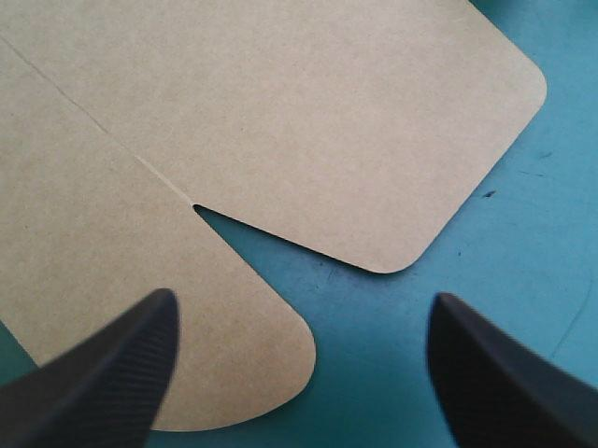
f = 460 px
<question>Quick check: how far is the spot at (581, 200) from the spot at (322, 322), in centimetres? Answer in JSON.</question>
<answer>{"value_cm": 12.9}</answer>
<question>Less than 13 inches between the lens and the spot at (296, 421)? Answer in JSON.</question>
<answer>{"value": true}</answer>
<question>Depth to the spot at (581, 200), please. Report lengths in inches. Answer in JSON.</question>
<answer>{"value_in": 8.3}</answer>
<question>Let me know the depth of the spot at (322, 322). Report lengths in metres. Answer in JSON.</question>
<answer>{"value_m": 0.204}</answer>
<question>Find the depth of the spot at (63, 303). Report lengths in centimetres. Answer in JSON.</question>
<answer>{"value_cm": 21.5}</answer>
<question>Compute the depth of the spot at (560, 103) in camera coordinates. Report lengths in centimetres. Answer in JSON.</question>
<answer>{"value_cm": 22.5}</answer>
